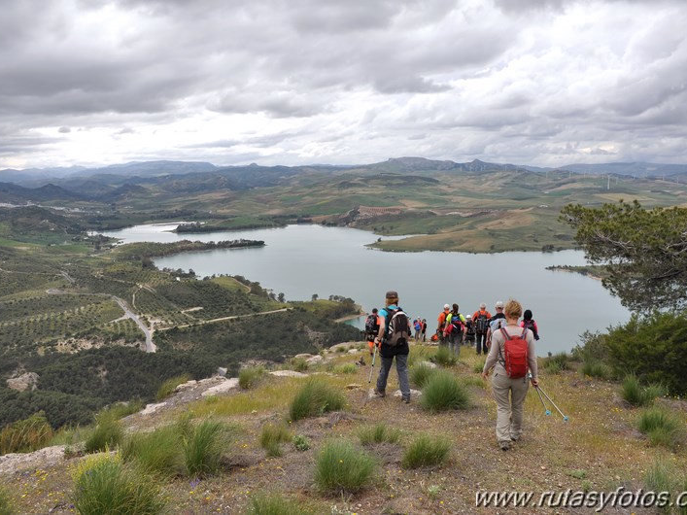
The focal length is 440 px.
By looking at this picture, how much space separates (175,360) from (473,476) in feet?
156

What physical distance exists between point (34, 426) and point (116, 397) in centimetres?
3473

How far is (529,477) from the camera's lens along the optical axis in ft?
16.8

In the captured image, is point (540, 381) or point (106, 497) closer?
point (106, 497)

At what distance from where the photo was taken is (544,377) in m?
11.1

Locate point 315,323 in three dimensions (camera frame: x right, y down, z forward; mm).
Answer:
(-4665, 10848, 73178)

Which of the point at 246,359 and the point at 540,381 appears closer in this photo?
the point at 540,381

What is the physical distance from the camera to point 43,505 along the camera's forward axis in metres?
4.84

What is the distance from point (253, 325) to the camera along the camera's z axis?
71.5 m

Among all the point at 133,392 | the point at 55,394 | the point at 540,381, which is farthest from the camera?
the point at 133,392

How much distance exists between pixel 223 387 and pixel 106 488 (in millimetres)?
8592

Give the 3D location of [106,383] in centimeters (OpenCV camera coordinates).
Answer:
(-2373, 1262, 4445)

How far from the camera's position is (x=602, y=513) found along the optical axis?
441cm

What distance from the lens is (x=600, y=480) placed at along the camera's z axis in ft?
16.5

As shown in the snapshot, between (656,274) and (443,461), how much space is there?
36.8ft

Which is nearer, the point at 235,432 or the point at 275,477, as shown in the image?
the point at 275,477

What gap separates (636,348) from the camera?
9.90 m

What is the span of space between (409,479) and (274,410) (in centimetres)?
416

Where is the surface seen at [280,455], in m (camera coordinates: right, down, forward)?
(-0.84, 2.63, 5.90)

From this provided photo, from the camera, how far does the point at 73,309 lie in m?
78.7

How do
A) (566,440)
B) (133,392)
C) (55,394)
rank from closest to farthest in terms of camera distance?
1. (566,440)
2. (55,394)
3. (133,392)

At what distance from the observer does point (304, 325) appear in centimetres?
7249

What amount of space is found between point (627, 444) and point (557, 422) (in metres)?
1.11
